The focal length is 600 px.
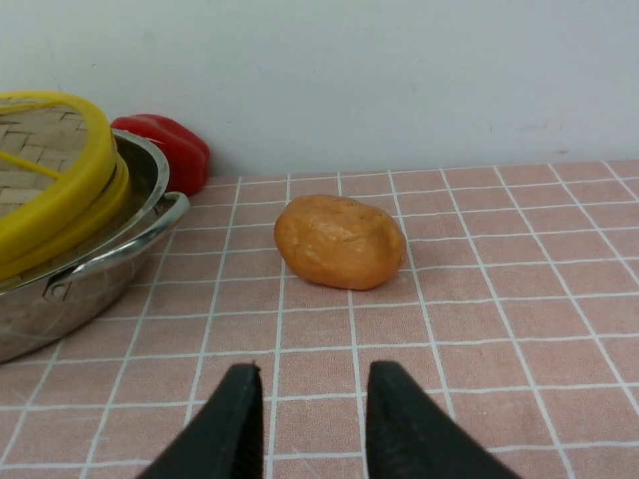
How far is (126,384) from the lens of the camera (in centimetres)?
34.3

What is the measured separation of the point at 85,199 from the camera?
1.155ft

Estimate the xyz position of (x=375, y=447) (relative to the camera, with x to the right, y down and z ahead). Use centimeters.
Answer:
(1.0, 3.6, 10.6)

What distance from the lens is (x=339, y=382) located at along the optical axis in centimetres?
34.0

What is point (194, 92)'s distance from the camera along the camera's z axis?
546 millimetres

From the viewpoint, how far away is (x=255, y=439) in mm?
101

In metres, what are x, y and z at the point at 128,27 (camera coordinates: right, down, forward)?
(-0.162, -0.180, 0.510)

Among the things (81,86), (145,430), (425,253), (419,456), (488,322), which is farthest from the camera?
(81,86)

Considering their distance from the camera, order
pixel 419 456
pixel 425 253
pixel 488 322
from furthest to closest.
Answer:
1. pixel 425 253
2. pixel 488 322
3. pixel 419 456

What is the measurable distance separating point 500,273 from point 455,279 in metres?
0.032

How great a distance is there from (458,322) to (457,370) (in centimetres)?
4.4

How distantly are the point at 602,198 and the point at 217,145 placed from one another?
342 millimetres

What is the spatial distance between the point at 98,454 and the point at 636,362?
11.53 inches

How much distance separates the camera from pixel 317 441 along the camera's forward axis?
0.304m

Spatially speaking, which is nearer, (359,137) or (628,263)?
(628,263)

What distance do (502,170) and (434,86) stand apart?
102mm

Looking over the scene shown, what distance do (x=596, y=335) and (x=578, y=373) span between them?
38 mm

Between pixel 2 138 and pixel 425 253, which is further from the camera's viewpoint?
pixel 425 253

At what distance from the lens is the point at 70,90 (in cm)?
54.3

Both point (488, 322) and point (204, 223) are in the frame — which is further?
point (204, 223)

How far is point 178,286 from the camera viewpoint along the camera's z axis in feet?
1.409

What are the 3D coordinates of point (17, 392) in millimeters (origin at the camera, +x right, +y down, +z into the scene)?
(-174, 88, 340)

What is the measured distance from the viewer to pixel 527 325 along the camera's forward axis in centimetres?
37.6
